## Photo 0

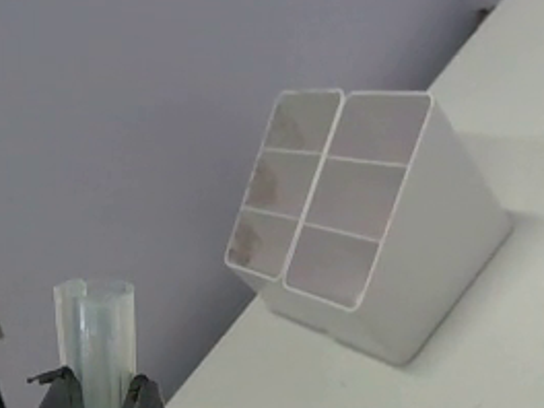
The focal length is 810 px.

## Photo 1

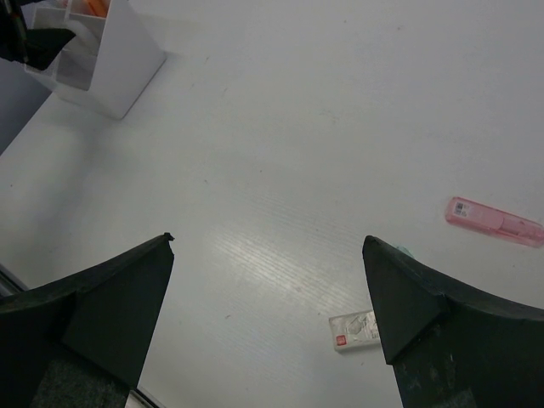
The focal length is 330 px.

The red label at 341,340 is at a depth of 12.1 inches.
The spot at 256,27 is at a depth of 21.5 inches.
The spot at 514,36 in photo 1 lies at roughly 15.9 inches from the camera.
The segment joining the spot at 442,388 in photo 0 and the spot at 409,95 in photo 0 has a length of 8.1 inches.
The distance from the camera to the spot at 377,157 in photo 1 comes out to 15.2 inches.
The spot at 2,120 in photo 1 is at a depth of 24.4 inches.
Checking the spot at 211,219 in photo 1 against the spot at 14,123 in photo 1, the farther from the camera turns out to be the spot at 14,123 in photo 1.
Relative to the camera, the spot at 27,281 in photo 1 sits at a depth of 18.2 inches.
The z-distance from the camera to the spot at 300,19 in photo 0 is 33.2 inches.
